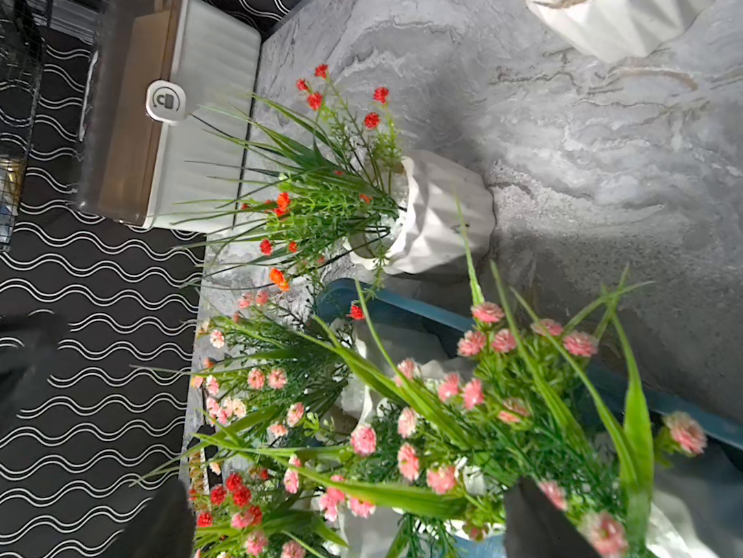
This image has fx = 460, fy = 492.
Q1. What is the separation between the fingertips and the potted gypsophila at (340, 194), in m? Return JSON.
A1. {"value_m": 0.189}

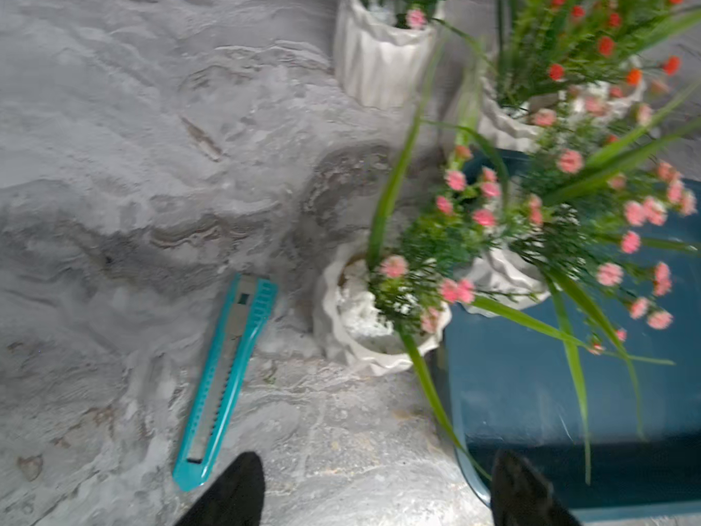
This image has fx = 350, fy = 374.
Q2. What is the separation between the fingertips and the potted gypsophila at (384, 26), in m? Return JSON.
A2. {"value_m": 0.296}

